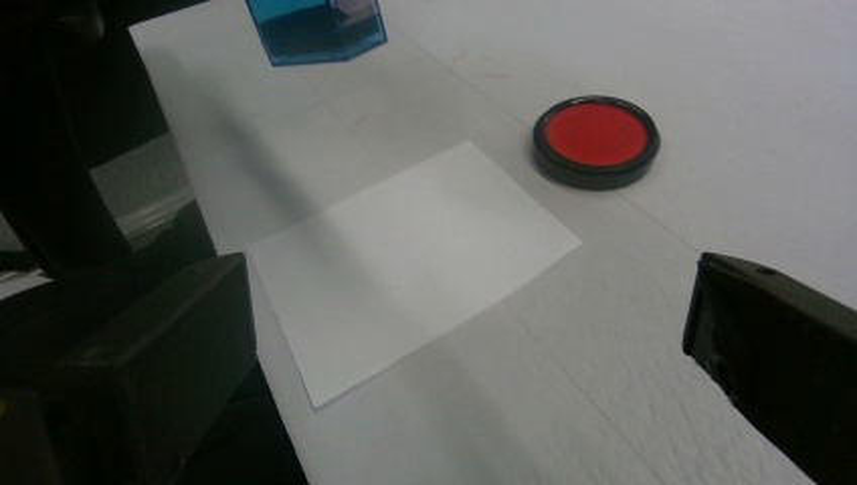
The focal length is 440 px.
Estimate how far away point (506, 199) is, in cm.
24.2
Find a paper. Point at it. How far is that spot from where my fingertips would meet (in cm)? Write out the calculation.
Where the fingertips would meet: pixel (462, 267), depth ≈ 11.2 cm
Paper: pixel (401, 261), depth ≈ 22.4 cm
Ahead = object depth − fingertip depth = 22.4 − 11.2 = 11.2 cm
Right of the fingertips ≈ -2.2 cm
Down from the fingertips ≈ 0.4 cm
Straight-line distance = √(ahead² + right² + down²) = √(11.2² + (-2.2)² + 0.4²) = 11.4 cm
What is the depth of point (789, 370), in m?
0.071
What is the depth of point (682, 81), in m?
0.289
